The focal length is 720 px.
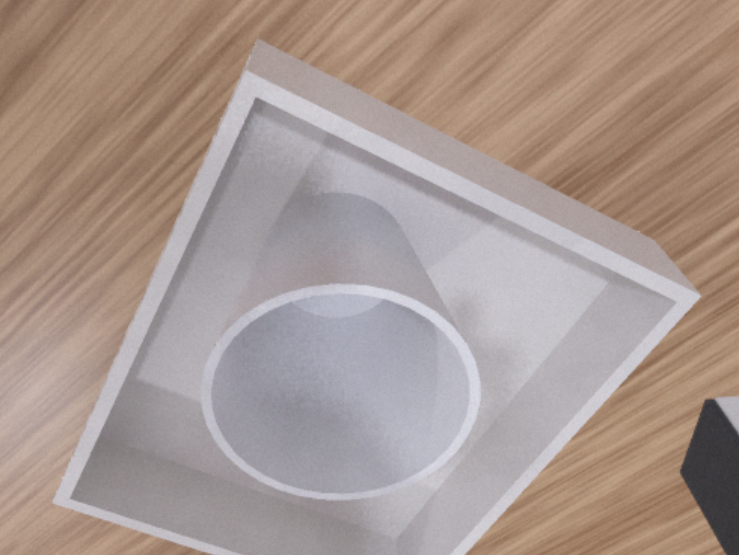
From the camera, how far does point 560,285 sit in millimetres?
295

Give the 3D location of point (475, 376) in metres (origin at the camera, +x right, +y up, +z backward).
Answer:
(0.030, -0.028, -0.207)

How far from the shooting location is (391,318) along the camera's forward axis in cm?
27.8

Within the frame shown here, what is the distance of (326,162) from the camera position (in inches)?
10.31

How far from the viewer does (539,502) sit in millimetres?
365

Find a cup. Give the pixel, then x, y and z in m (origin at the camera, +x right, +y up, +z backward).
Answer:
(340,359), at (-0.011, -0.031, -0.274)

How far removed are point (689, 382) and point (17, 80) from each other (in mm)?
302

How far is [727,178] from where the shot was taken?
0.278 metres

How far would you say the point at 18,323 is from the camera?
0.965ft

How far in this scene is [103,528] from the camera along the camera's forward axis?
0.360m

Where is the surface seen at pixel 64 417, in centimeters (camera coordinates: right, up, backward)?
(-14.0, -6.4, -32.1)

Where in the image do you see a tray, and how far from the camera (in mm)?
(486,275), 291 mm

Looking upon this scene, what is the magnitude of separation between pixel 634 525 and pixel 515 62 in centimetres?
25.3

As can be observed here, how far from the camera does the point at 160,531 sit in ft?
0.996

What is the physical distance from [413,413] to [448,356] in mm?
26
